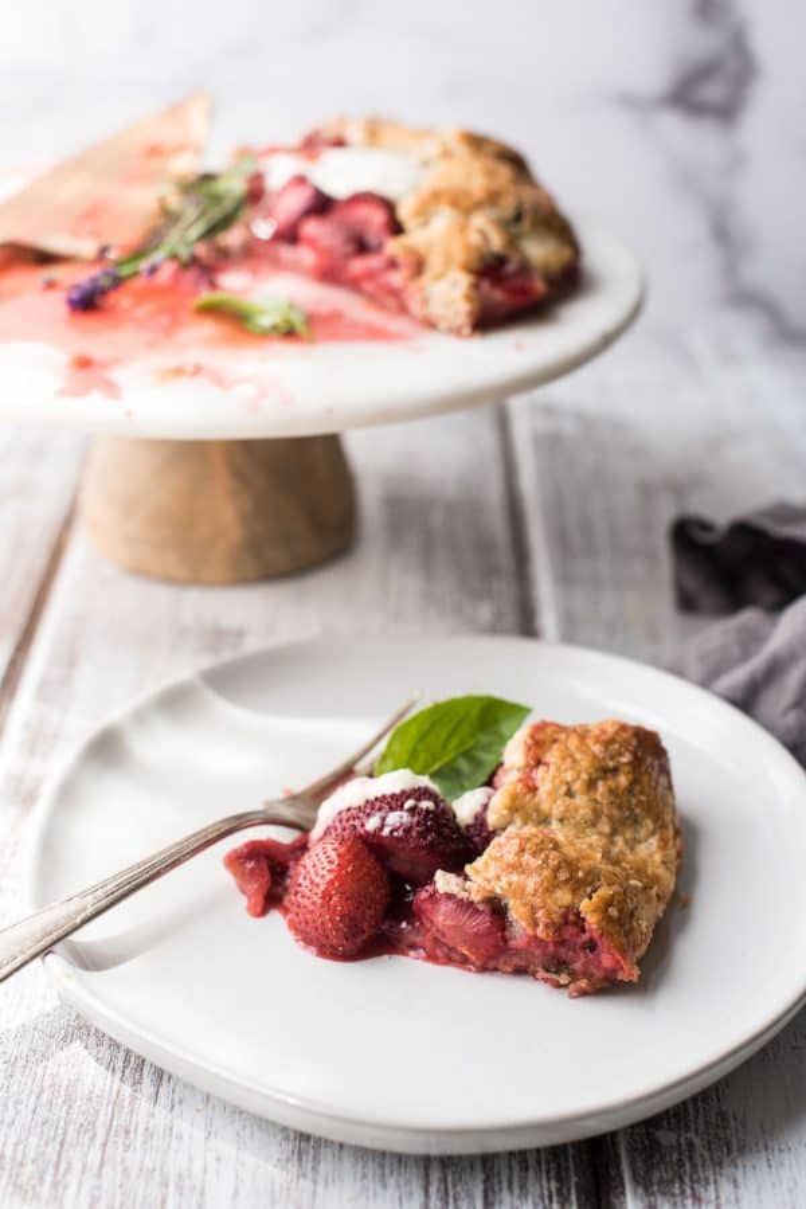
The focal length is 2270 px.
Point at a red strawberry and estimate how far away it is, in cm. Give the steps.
Pixel: (407, 832)
Endpoints: (337, 814), (469, 853)
Apparent size = sqrt((469 - 337)**2 + (853 - 814)**2) = 138 px
True size ~ 3.6 cm
Distance = focal length * true size / apparent size = 2270 * 3.6 / 138 = 59.2 cm
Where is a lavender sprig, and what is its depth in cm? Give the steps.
Pixel: (173, 233)
Endpoints: (70, 309), (253, 171)
Apparent size = sqrt((253 - 70)**2 + (309 - 171)**2) = 229 px
True size ~ 8.1 cm
Distance = focal length * true size / apparent size = 2270 * 8.1 / 229 = 80.3 cm
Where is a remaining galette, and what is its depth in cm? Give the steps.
Pixel: (418, 220)
Endpoints: (265, 177), (576, 266)
Apparent size = sqrt((576 - 265)**2 + (266 - 177)**2) = 323 px
True size ~ 11.2 cm
Distance = focal length * true size / apparent size = 2270 * 11.2 / 323 = 78.7 cm
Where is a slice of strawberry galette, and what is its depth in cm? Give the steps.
Pixel: (488, 851)
Endpoints: (234, 875), (677, 830)
Apparent size = sqrt((677 - 234)**2 + (875 - 830)**2) = 445 px
True size ~ 11.8 cm
Distance = focal length * true size / apparent size = 2270 * 11.8 / 445 = 60.2 cm
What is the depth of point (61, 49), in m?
1.035
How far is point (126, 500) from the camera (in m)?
0.813
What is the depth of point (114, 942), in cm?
60.0
